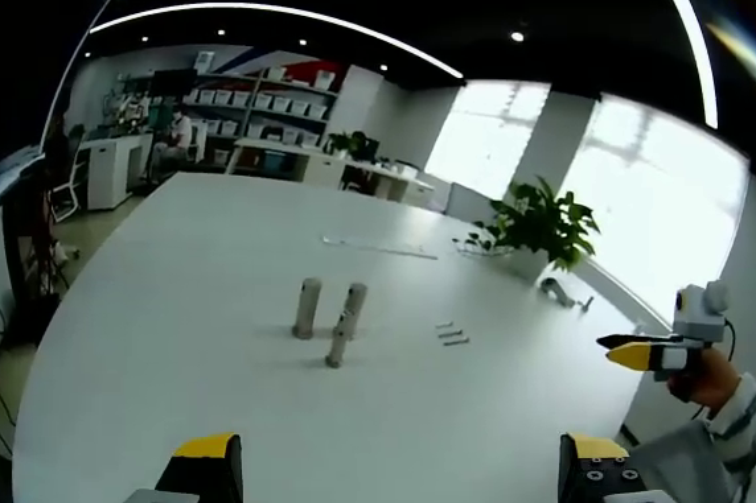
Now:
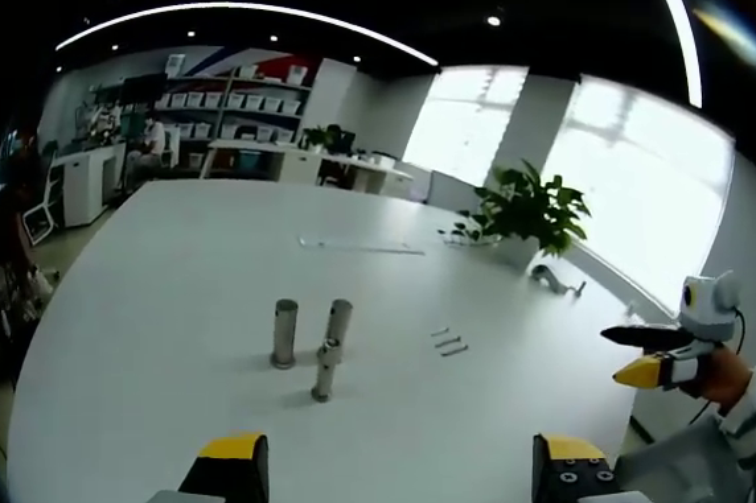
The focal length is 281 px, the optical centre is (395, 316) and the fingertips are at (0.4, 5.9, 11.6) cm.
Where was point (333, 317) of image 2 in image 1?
[350, 296]
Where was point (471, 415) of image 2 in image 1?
[467, 397]
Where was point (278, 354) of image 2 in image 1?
[299, 326]
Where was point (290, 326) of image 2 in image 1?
[312, 303]
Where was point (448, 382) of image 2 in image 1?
[449, 369]
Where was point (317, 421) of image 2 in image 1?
[329, 386]
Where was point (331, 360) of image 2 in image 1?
[345, 330]
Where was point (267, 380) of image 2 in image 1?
[287, 347]
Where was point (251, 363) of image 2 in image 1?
[273, 332]
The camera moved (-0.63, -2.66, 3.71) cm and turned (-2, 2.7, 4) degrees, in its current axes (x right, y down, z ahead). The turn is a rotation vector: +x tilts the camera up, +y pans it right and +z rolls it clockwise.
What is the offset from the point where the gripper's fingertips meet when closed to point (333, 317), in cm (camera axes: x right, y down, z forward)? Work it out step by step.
Match in image 1: (350, 296)
Lens distortion: small
With the camera's turn undone = (350, 296) rotated by (2, -2.7, -4) degrees = (335, 290)
Shift in y = 290 - 317 = -27 px
Pixels from centre = 290 - 316 = -26 px
Depth = (focal length * move down - pixels from centre * move ahead) / shift = (281 * (-2.66) - (-26) * 3.71) / (-27) = (-747.46 - (-96.46)) / (-27) = -651 / (-27) = 24.1 cm
Right of the camera = (x - centre x) * depth / focal length = (333 - 395) * 24.1 / 281 = -5.3 cm
Down from the camera = (y - centre y) * depth / focal length = (317 - 316) * 24.1 / 281 = 0.1 cm
Offset = (right, down, depth) - fingertips = (-5.3, 0.1, 24.1) - (0.4, 5.9, 11.6) = (-5.7, -5.8, 12.5) cm
Between the fingers? no
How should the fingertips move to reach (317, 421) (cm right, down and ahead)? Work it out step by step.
Match in image 1: (329, 386)
Lens distortion: too large to triangulate
Estimated depth ≈ 21.5 cm
Right of the camera ≈ -6.5 cm
Down from the camera ≈ 8.8 cm
Offset = (right, down, depth) - fingertips = (-6.5, 8.8, 21.5) - (0.4, 5.9, 11.6) = (-6.9, 2.9, 9.9) cm
Between the fingers? no
